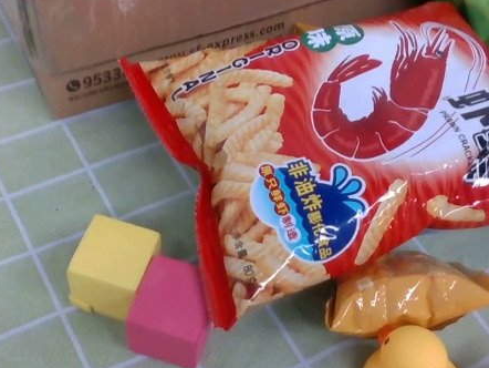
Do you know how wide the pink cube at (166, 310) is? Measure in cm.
I'd estimate 3.8 centimetres.
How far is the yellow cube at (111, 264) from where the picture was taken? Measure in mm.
Somewhere near 323 millimetres.
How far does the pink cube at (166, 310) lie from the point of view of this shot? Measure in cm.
About 31.2 centimetres.
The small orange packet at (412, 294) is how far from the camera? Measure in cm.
The camera is 32.4 centimetres from the small orange packet at (412, 294).
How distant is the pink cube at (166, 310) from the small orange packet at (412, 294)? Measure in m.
Just about 0.119 metres.
